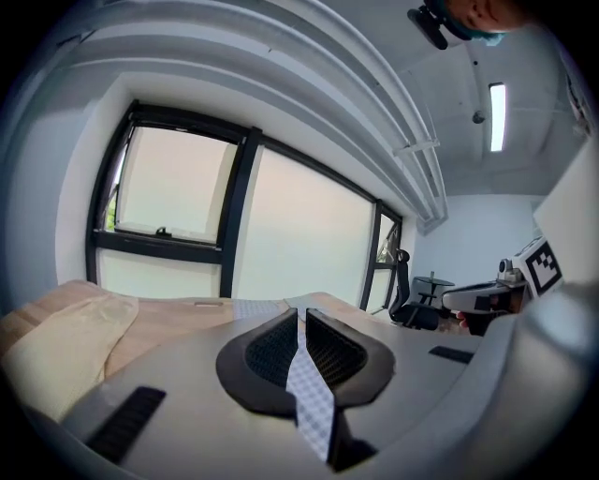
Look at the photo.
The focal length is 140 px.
depth from camera for the pants at (265, 304)
(in cm) Round it. Tell me briefly.
The pants at (265, 304) sits about 62 centimetres away.

Which is further off, the spot at (291, 237) or the spot at (225, 226)? Tell me briefly.
Farther: the spot at (291, 237)

Depth comparison between the spot at (255, 337) and the spot at (400, 230): which is farther? Tell me briefly.
The spot at (400, 230) is the farther one.

